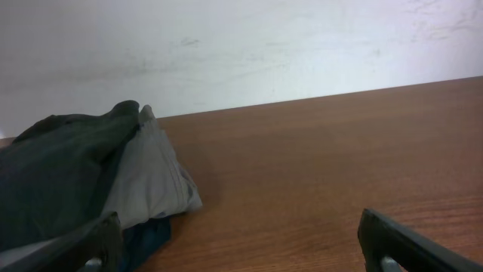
Input: How much more must the gripper move forward for its fingers to be level with the wrinkled cloth located at (x=155, y=190) (centimeters)?
Output: Estimated 14.5 centimetres.
Input: what's the side-to-side gap from the fingers to the wrinkled cloth located at (x=155, y=190)
(Unit: centimeters)
Output: 9.6 centimetres left to line up with the wrinkled cloth located at (x=155, y=190).
